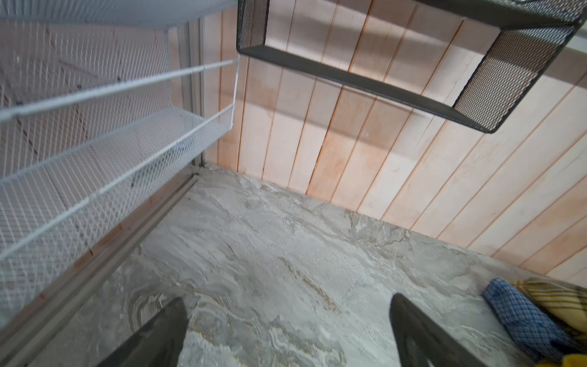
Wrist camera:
1. Which is nearer to the camera, would you say: the spot at pixel (x=392, y=163) or the spot at pixel (x=189, y=42)?
the spot at pixel (x=189, y=42)
2. How far off is the spot at pixel (x=248, y=318) from whoever took this picture? A rough figure will do.
277 millimeters
3. Compare the spot at pixel (x=297, y=124) with the spot at pixel (x=475, y=12): which one is closer to the camera?
the spot at pixel (x=475, y=12)
4. Say the depth of the spot at pixel (x=524, y=36). A rough figure will do.
260 millimeters
